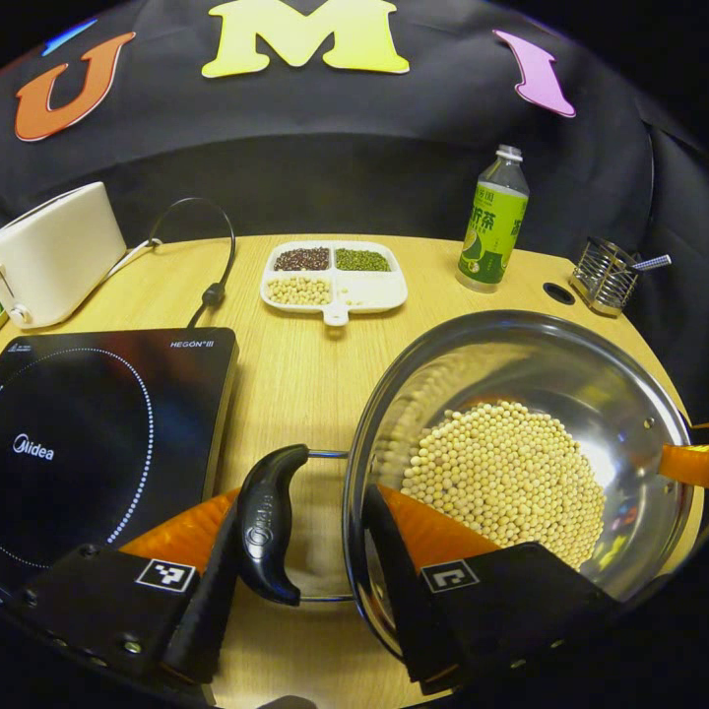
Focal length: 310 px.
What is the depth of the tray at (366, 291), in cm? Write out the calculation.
Physical span: about 15.6 cm
Edges: (260, 283), (406, 283)
Apparent span = 406 - 260 = 146 px
Distance from the camera = focal length * physical span / apparent span = 310 * 15.6 / 146 = 33.1 cm
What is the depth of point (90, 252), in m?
0.320
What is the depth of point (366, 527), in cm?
10.7
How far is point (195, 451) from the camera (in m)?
0.150
